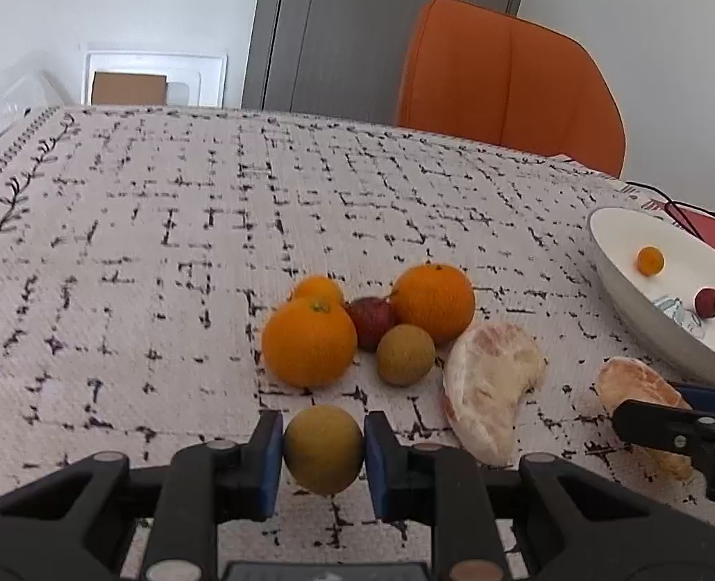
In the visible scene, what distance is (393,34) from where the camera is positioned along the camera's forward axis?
5.205ft

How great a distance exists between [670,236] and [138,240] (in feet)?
1.373

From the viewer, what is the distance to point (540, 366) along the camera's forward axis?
24.7 centimetres

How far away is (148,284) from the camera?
23.7 cm

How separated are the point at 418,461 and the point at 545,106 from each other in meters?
0.893

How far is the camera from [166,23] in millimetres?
1400

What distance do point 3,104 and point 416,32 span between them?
127.0cm

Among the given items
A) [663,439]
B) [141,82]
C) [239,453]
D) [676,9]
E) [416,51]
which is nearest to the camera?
[239,453]

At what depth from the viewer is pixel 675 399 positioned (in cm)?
20.0

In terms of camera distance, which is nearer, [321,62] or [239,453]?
[239,453]

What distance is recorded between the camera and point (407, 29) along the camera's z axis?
5.210 ft

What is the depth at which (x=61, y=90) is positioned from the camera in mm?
1417

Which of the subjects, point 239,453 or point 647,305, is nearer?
point 239,453

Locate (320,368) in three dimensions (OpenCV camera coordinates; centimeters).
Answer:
(-1.4, 3.0, 20.1)

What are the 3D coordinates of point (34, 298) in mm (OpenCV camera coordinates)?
(-152, 3, 210)

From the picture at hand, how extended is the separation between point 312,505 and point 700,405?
18.1 centimetres

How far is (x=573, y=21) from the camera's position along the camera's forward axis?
1.338 metres

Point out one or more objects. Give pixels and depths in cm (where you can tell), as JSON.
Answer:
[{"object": "orange chair", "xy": [512, 88], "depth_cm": 83.3}, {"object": "dark red fruit", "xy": [371, 321], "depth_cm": 23.3}, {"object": "small yellow-brown round fruit", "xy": [323, 449], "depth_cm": 12.7}, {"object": "small orange fruit", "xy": [318, 289]}, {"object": "brown round fruit", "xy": [406, 355], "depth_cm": 22.0}]
